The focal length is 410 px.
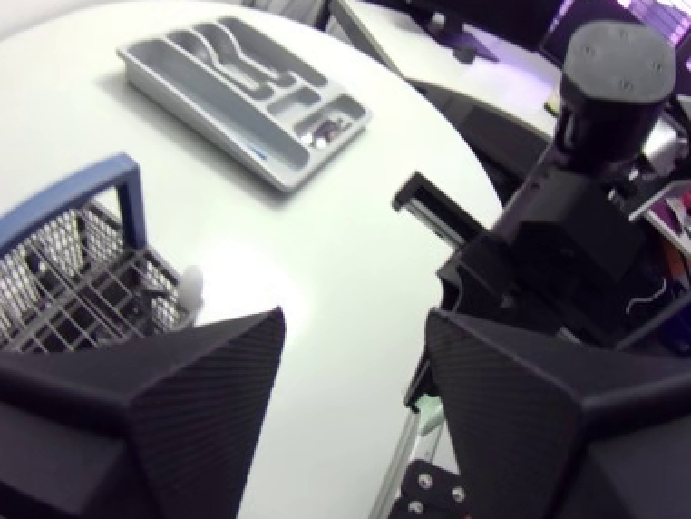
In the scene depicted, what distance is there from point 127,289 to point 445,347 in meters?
0.24

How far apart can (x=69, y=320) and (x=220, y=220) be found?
0.862 feet

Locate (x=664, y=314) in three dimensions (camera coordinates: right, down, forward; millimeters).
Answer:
(1414, 295, 1424)

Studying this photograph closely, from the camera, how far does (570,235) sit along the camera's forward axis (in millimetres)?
151

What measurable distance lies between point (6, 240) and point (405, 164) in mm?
629

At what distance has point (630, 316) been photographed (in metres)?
1.51

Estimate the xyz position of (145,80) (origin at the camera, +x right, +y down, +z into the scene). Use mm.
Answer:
(-294, -252, 507)

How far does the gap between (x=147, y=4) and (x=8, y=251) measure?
2.692 feet

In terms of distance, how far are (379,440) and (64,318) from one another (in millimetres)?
312

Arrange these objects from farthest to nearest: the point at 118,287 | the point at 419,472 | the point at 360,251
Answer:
the point at 360,251, the point at 419,472, the point at 118,287

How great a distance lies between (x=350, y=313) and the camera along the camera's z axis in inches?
18.61

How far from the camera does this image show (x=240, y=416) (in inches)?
3.16

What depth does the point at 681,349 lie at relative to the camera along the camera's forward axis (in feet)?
6.48

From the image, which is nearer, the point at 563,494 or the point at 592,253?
the point at 563,494

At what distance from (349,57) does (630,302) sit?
1485 millimetres

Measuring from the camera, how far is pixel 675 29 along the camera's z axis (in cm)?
155.3

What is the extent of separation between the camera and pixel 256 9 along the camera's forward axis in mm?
881

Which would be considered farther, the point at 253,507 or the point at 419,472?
the point at 419,472

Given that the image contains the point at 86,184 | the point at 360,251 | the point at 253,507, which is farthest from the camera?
the point at 360,251

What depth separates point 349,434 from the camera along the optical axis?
386mm

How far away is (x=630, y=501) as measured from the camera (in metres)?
0.03

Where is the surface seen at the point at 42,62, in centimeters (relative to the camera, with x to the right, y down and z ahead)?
(-50.6, -30.4, 48.3)
